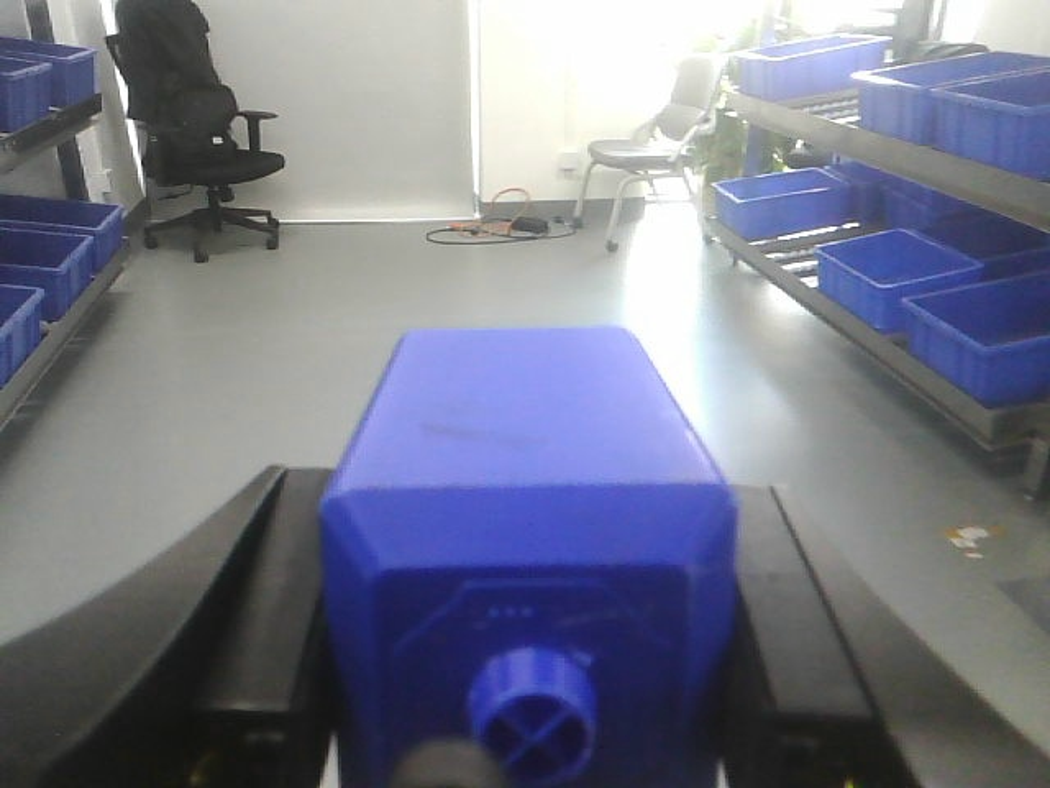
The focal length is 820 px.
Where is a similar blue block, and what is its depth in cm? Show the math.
Pixel: (530, 513)
Endpoints: (324, 558), (732, 558)
Apparent size = 732 - 324 = 408 px
Actual size ≈ 4.1 cm
Depth = focal length · actual size / apparent size = 820 · 4.1 / 408 = 8.2 cm
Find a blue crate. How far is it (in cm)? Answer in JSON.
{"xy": [888, 263], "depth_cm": 256.5}
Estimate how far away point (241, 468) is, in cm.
204.0
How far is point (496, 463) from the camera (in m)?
0.088
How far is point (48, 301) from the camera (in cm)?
240.1
